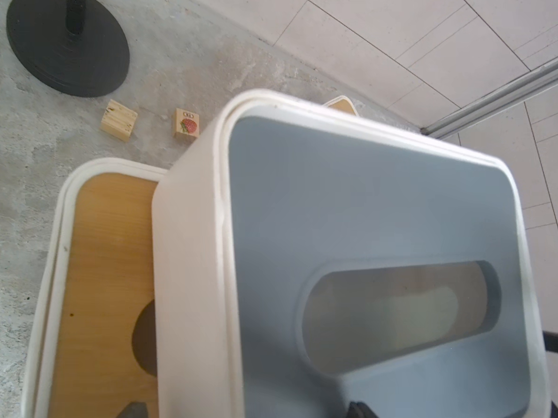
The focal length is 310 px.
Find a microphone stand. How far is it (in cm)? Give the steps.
Pixel: (68, 39)
Edges: (7, 37), (108, 10)
Size in pixels = sqrt((108 - 7)^2 + (37 - 10)^2) = 105 px
Actual size: about 10.2 cm
Depth = focal length * actual size / size in pixels = 310 * 10.2 / 105 = 30.1 cm
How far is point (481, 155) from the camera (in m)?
0.149
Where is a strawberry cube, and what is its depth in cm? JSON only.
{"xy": [186, 122], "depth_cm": 37.0}
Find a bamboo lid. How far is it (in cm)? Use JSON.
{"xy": [102, 278], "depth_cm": 10.9}
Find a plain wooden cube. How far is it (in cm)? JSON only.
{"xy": [118, 125], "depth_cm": 32.5}
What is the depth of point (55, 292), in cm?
10.1
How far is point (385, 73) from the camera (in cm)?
58.9
